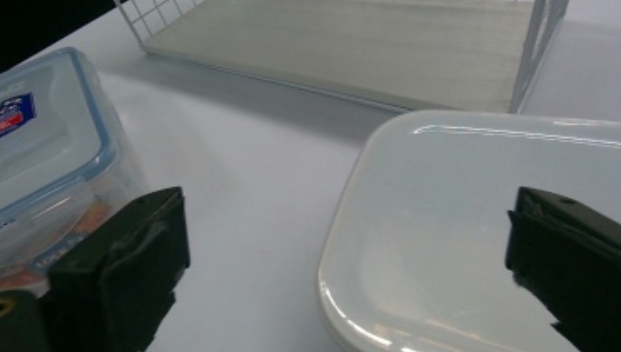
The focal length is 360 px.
Prompt: What's the distance from my viewpoint to the smaller white lidded container at (478, 239) in meters? Just the number.
Response: 0.189

Prompt: From the smaller white lidded container at (478, 239), how far is the surface at (413, 60) in meters? Just the number.
Response: 0.155

Prompt: Estimate depth: the surface at (109, 316). Use meters. Just the number.
Response: 0.060

Prompt: Quick sanity check: the surface at (246, 72) more than 0.4 m out from the camera?
Response: no

